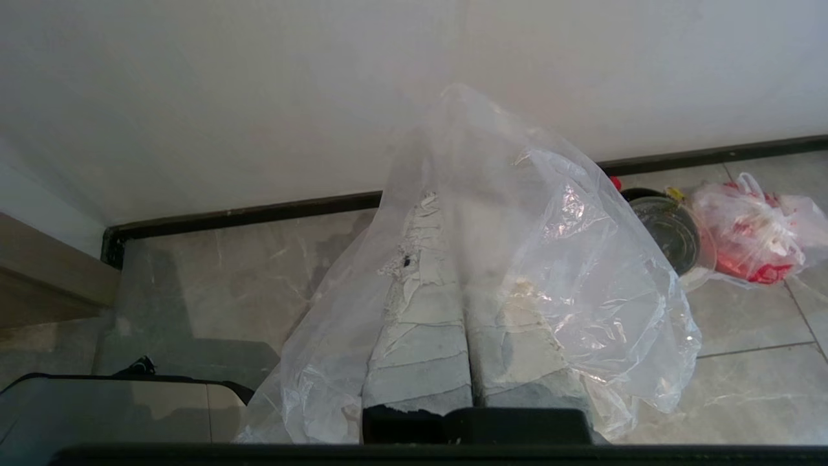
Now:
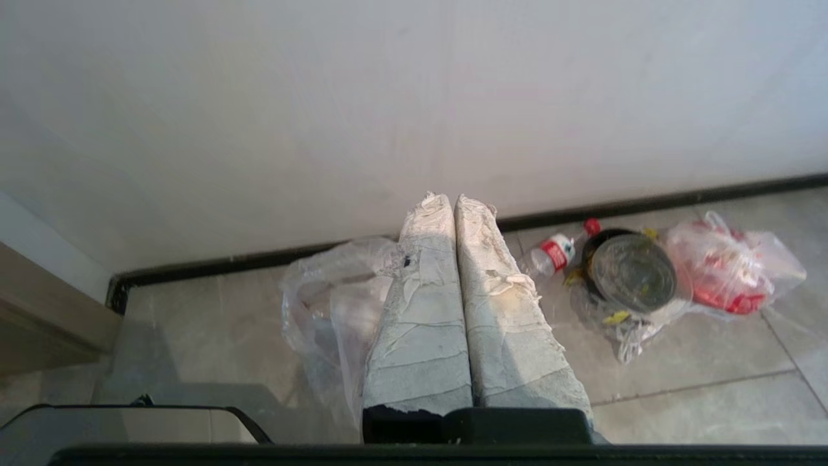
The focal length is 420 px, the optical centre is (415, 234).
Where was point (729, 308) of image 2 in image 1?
[753, 277]
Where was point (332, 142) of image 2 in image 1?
[330, 91]
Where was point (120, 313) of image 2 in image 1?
[118, 267]
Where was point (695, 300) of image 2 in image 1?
[717, 268]
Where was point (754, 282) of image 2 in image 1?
[784, 251]
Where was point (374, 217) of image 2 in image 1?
[378, 171]
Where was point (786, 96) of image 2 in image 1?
out of view
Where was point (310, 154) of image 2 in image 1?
[307, 105]
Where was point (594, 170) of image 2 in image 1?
[621, 124]
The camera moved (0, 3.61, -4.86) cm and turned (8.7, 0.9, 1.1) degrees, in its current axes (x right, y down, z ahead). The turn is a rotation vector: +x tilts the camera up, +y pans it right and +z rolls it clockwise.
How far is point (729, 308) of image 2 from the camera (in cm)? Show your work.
In image 1: (753, 277)
Lens distortion: small
With the camera's turn undone = (753, 277) rotated by (-8.7, -0.9, -1.1) degrees = (752, 335)
Shift in y = 335 - 308 = 27 px
Pixels from centre = 335 - 234 = 101 px
Depth = (focal length * move down - pixels from centre * move ahead) / shift = (420 * 3.61 - 101 * (-4.86)) / 27 = (1516.2 - (-490.86)) / 27 = 2007.06 / 27 = 74.3 cm
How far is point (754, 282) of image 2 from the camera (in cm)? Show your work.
In image 1: (784, 251)
Lens distortion: small
With the camera's turn undone = (784, 251) rotated by (-8.7, -0.9, -1.1) degrees = (779, 308)
Shift in y = 308 - 282 = 26 px
Pixels from centre = 308 - 234 = 74 px
Depth = (focal length * move down - pixels from centre * move ahead) / shift = (420 * 3.61 - 74 * (-4.86)) / 26 = (1516.2 - (-359.64)) / 26 = 1875.84 / 26 = 72.1 cm
